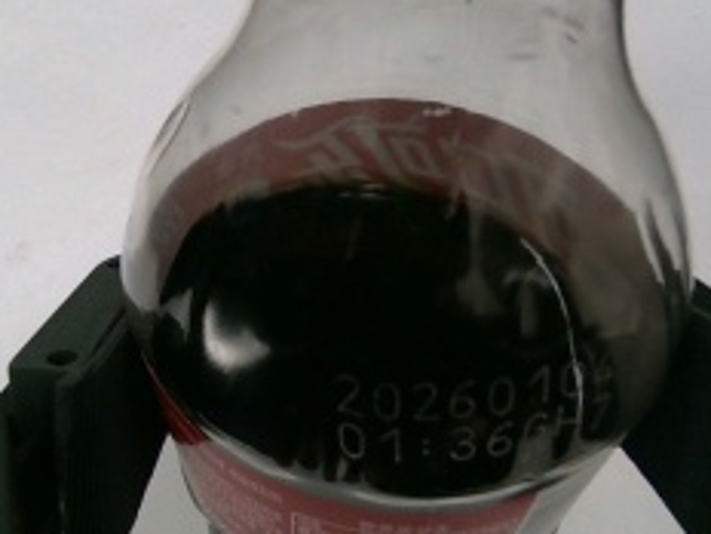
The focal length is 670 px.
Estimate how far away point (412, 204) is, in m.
0.064
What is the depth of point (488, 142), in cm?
6.4
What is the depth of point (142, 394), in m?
0.089
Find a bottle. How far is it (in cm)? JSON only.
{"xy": [409, 274], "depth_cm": 6.4}
